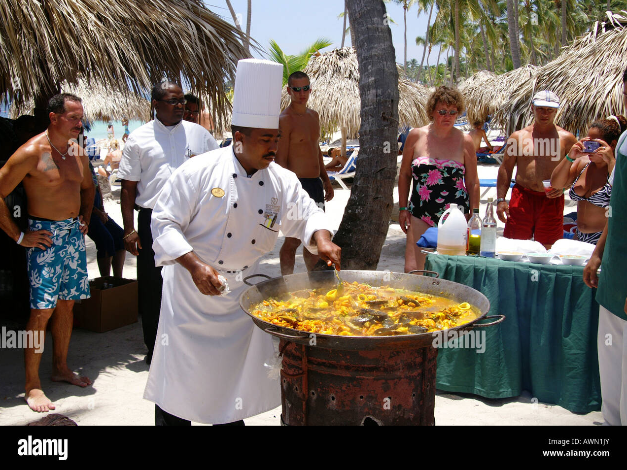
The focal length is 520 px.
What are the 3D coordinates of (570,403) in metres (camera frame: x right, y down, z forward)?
(1.78, 1.16, 3.60)

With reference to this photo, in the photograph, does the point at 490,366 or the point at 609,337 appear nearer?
the point at 609,337

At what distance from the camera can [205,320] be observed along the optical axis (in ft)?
9.03

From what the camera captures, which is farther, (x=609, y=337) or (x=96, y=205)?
(x=96, y=205)

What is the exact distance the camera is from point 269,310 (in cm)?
255

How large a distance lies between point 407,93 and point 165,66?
425 inches

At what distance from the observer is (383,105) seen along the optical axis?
526cm

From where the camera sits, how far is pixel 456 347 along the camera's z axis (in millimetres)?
3811

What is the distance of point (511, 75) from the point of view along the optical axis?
57.9 ft

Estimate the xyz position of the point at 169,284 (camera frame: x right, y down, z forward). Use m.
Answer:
(-0.77, 0.26, 2.80)

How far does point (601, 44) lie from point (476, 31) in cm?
6488

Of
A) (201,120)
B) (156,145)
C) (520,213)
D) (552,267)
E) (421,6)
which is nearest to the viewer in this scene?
(552,267)

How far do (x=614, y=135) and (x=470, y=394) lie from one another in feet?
8.80

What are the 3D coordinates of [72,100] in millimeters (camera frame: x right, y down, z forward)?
(-1775, -994, 3832)

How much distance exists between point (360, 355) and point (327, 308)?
476 mm

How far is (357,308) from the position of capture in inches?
102

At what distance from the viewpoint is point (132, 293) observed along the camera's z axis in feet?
17.9

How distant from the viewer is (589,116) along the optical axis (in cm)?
698

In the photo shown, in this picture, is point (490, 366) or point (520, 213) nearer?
point (490, 366)

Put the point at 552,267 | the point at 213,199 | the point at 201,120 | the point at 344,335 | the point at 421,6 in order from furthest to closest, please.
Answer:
the point at 421,6 → the point at 201,120 → the point at 552,267 → the point at 213,199 → the point at 344,335

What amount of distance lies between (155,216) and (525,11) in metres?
54.9

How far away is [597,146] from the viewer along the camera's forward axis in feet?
14.1

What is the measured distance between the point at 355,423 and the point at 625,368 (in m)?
1.41
